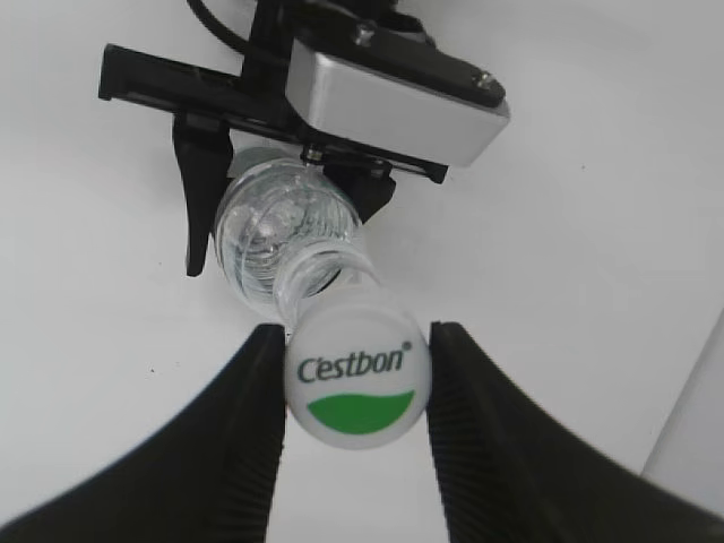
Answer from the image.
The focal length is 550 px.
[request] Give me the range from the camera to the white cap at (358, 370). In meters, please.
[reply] 0.108 m
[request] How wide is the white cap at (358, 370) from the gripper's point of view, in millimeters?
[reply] 29 mm
